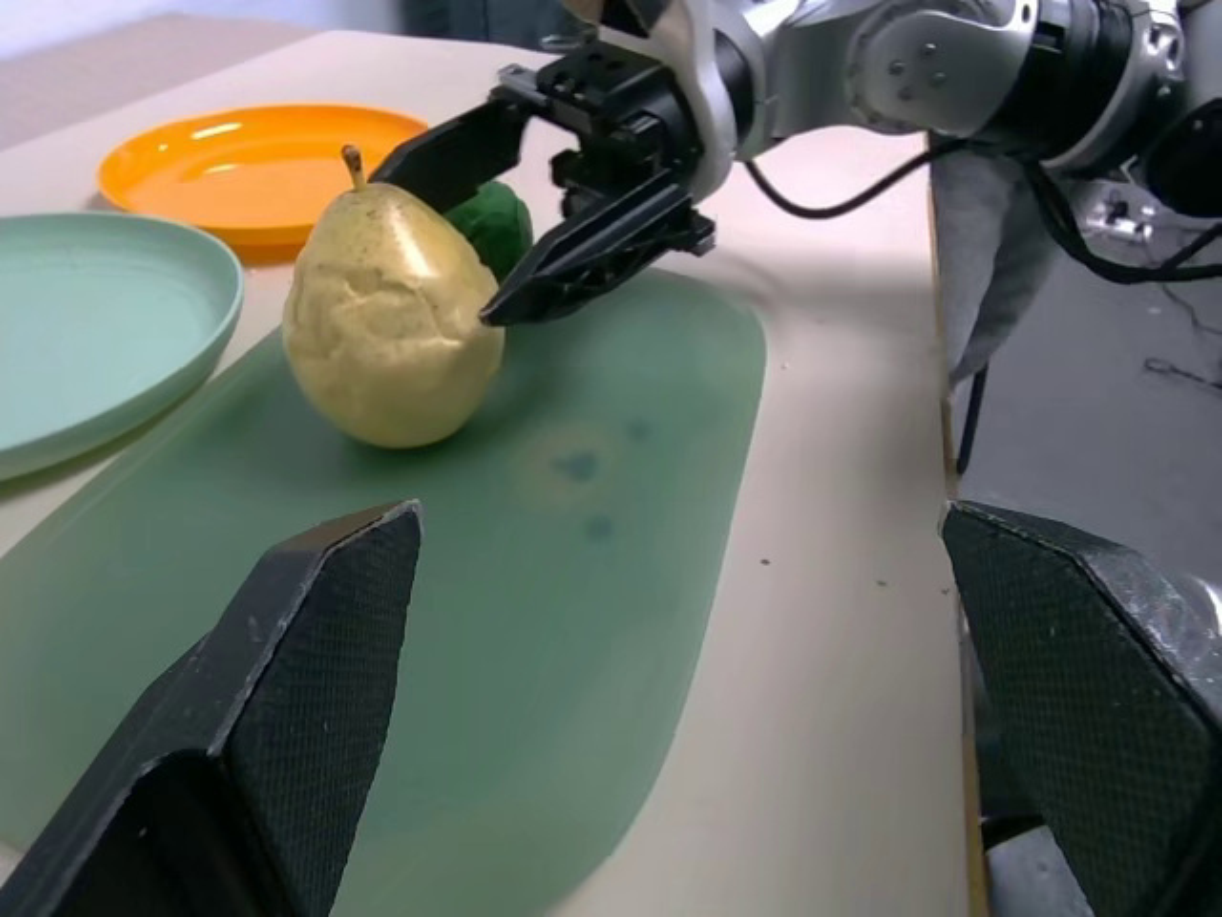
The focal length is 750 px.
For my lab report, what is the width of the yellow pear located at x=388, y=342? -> around 2.7 inches
